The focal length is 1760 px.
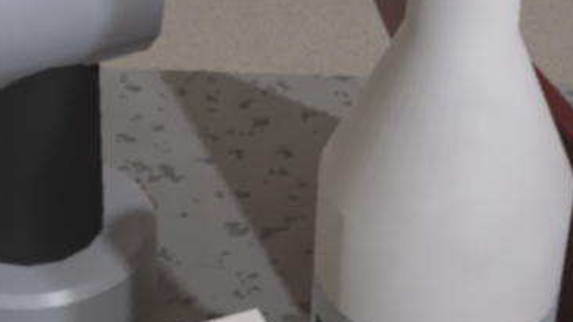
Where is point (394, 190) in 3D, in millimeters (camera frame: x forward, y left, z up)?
(499, -31, -8)

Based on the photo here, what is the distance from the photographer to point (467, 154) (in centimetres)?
49.2

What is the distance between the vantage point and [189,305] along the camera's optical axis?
0.761 m

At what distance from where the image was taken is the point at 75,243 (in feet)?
2.389

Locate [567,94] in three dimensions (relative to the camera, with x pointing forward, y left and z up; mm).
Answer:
(907, -144, 34)

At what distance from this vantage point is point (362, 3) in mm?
2551

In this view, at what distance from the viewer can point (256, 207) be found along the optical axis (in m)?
0.820

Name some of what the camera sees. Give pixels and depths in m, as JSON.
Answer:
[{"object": "bottle", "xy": [447, 196], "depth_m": 0.494}]

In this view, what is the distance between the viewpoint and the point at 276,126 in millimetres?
874

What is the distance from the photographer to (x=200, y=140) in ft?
2.829

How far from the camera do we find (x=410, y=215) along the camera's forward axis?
0.498m
